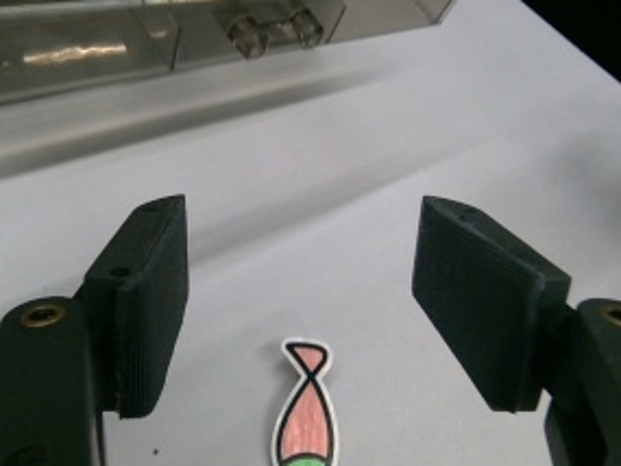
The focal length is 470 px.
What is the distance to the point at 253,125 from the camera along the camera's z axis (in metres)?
0.253

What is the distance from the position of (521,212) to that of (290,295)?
168mm

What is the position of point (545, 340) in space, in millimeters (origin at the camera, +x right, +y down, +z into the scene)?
(37, 17, 79)

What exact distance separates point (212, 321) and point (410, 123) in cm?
18.9

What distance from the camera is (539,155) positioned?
1.108 feet

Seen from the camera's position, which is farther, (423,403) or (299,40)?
(423,403)

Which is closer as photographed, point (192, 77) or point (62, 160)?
point (62, 160)

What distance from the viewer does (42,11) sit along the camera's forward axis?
111mm

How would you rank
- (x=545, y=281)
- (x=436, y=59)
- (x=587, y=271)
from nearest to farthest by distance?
1. (x=545, y=281)
2. (x=587, y=271)
3. (x=436, y=59)

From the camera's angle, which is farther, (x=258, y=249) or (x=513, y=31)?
(x=513, y=31)

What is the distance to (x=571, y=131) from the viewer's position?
1.223ft

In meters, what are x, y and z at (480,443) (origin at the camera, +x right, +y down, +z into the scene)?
(0.069, 0.087, 0.202)

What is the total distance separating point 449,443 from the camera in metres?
0.196

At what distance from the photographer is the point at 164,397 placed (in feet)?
0.539

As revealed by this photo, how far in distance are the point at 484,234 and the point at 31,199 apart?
0.573 ft

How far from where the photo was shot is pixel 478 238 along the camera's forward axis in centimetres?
8.9

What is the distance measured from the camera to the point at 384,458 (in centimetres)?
18.3

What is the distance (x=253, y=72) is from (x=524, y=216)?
0.183 meters

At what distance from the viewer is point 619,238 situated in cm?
31.8

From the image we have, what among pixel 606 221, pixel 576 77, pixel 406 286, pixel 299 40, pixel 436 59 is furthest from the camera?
pixel 576 77

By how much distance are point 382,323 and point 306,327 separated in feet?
0.123

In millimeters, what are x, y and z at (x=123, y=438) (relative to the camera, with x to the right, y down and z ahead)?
(-62, 68, 152)

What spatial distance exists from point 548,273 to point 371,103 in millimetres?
239
